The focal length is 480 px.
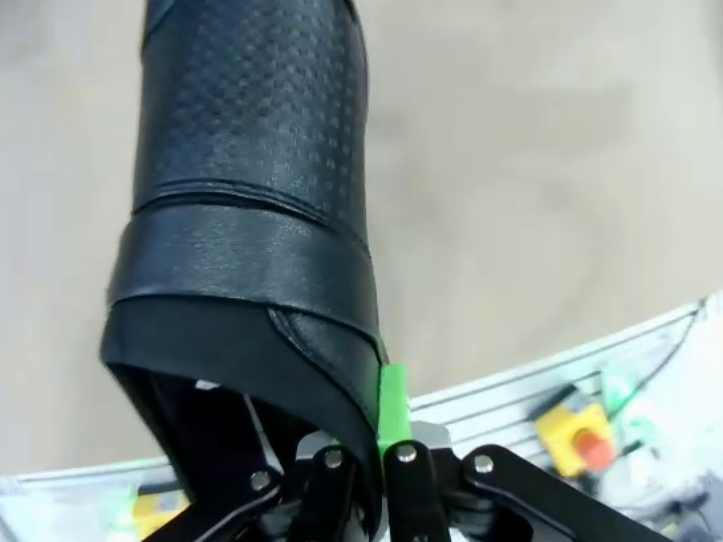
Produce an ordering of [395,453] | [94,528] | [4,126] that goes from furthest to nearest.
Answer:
[94,528], [4,126], [395,453]

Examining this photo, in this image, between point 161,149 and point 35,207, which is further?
point 35,207

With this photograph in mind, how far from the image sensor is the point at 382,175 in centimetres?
31.1

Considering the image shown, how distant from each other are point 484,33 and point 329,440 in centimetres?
28.9

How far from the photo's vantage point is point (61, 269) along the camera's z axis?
29.5 cm

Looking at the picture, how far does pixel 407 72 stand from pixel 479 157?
76mm

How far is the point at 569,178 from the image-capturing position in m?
0.329

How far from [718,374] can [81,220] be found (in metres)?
0.677

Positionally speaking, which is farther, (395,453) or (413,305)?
(413,305)

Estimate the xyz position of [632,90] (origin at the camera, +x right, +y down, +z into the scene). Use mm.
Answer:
(213, -142, 320)

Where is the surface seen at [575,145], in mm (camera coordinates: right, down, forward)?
(158, -93, 324)

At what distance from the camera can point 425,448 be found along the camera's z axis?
10.4 cm

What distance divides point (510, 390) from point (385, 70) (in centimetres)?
38.4

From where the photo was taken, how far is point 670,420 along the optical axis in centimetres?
47.7

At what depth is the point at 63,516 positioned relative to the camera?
0.462m

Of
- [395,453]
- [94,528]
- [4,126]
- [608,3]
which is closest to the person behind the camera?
[395,453]

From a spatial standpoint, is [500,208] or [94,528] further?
[94,528]

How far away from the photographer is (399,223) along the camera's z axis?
1.051 ft

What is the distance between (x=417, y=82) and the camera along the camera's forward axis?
0.978 ft

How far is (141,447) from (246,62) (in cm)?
33.0

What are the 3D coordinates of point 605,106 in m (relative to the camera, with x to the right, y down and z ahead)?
(0.186, -0.125, 0.320)

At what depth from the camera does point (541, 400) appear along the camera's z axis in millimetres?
534

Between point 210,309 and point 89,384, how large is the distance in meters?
0.296
